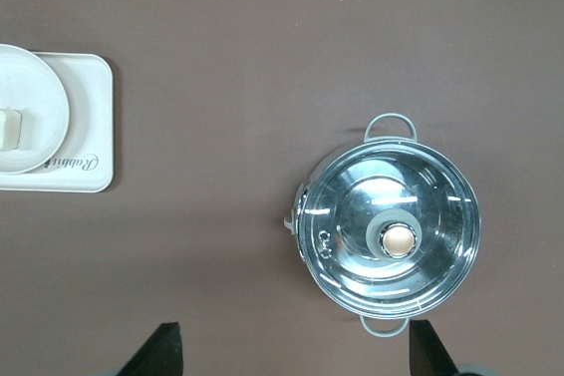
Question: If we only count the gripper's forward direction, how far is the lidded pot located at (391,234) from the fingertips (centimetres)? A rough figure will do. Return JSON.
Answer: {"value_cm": 29}

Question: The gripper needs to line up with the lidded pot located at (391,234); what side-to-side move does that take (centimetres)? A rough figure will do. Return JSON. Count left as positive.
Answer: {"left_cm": -10}

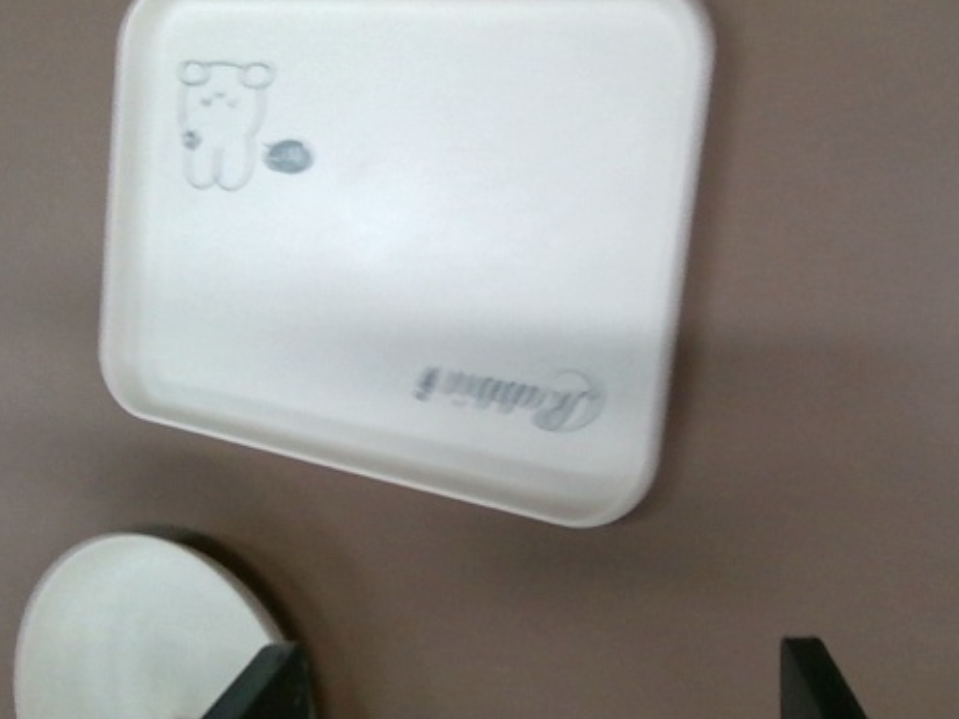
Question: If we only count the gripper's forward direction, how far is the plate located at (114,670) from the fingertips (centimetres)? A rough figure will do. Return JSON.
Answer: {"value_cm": 26}

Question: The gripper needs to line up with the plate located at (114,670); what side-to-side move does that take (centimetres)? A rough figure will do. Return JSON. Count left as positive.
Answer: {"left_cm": 25}

